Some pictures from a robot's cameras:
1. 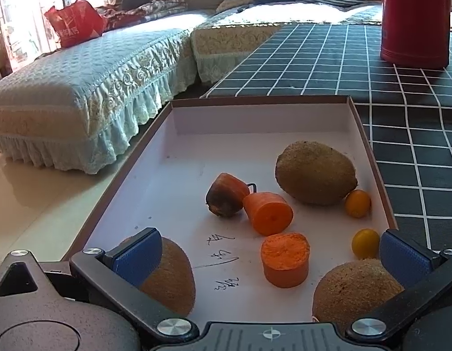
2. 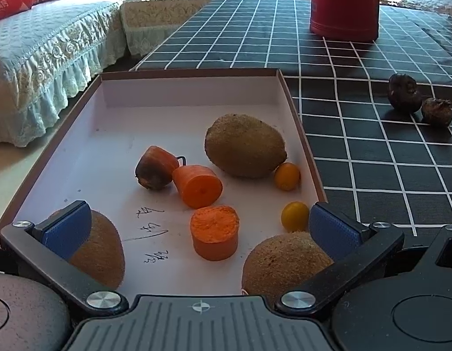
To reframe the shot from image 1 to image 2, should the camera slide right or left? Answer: right
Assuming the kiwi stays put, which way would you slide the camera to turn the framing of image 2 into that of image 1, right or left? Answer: left
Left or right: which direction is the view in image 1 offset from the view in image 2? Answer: left
